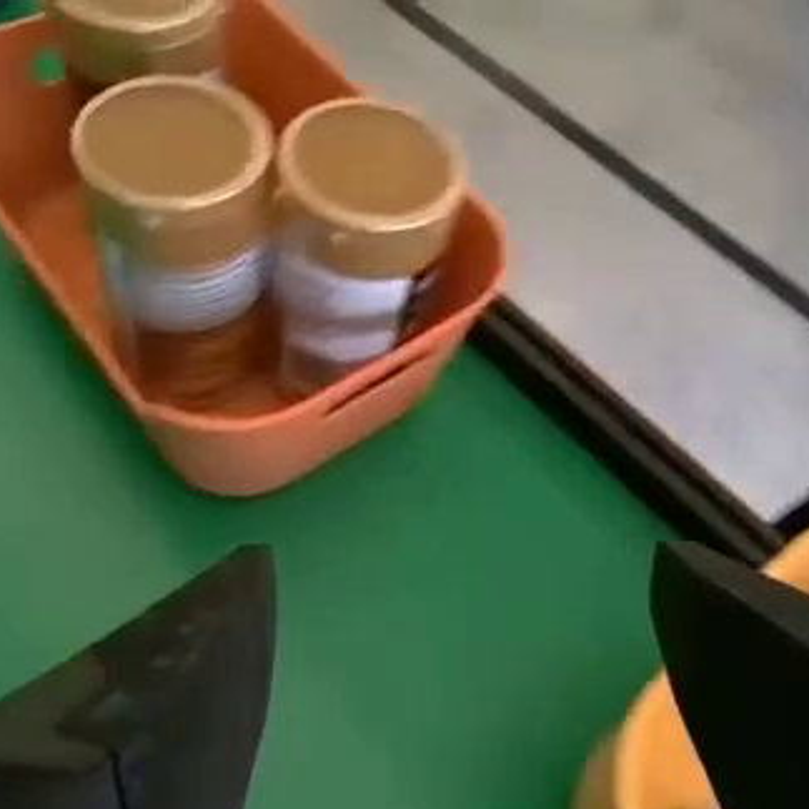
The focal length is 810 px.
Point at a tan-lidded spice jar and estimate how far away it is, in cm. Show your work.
Location: (171, 133)
Edges: (98, 241), (266, 241)
Span in pixels = 266 − 98 = 168 px
True span ≈ 5.2 cm
Depth = focal length × true span / span in pixels = 810 × 5.2 / 168 = 25.1 cm
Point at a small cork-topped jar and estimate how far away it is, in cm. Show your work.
Location: (126, 38)
Edges: (61, 45), (221, 45)
Span in pixels = 221 − 61 = 160 px
True span ≈ 5.6 cm
Depth = focal length × true span / span in pixels = 810 × 5.6 / 160 = 28.4 cm
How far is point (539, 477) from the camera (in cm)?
34.4
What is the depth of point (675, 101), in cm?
179.2
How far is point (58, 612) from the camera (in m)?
0.286
